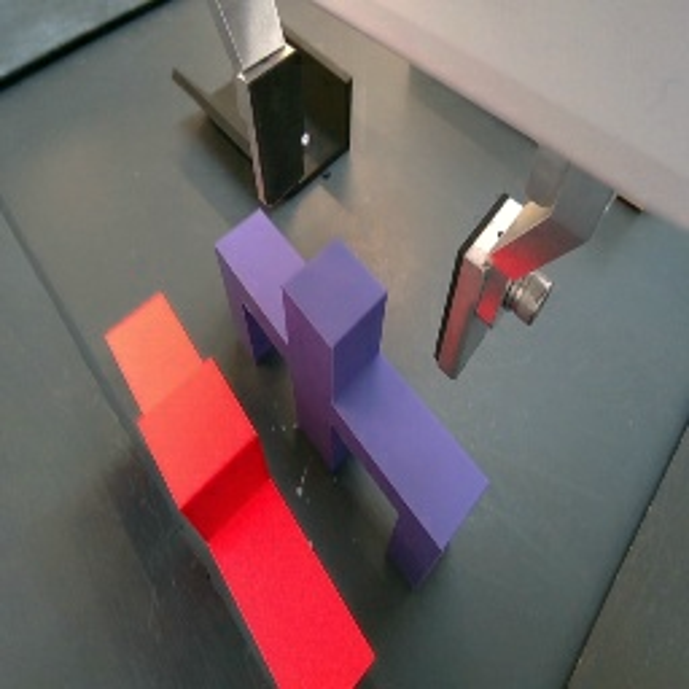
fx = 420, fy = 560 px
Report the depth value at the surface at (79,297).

Around 28.9 centimeters.

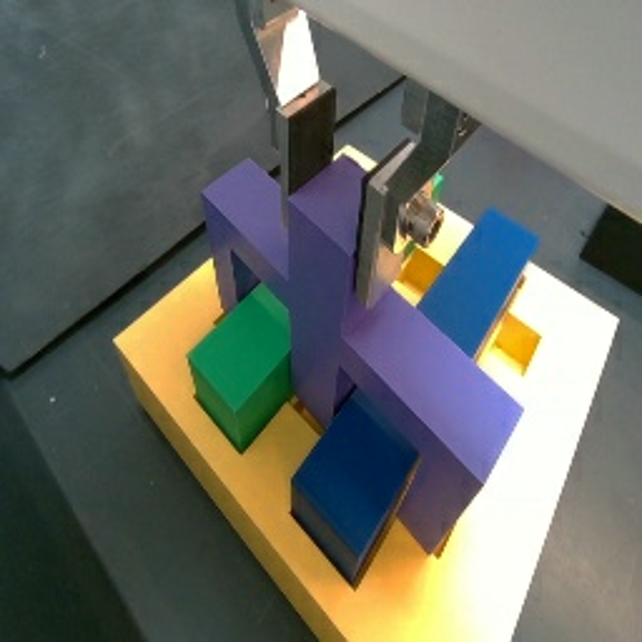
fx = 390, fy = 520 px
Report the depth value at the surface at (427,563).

Around 17.7 centimeters.

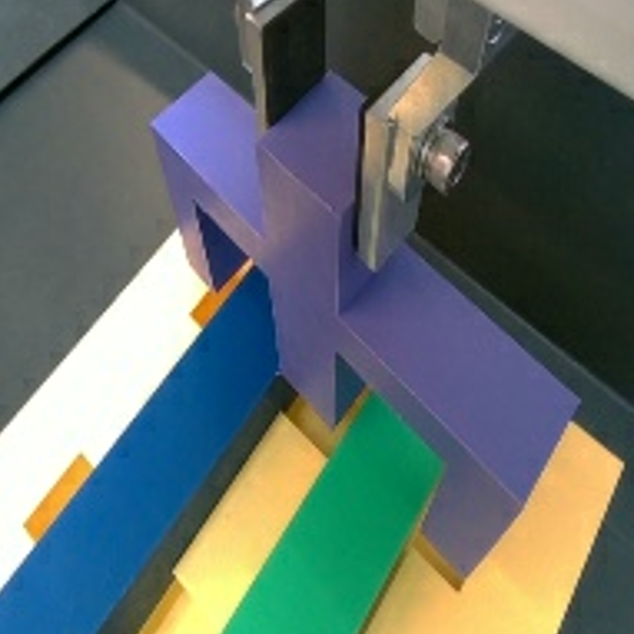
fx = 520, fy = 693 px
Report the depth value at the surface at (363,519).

Around 19.6 centimeters.

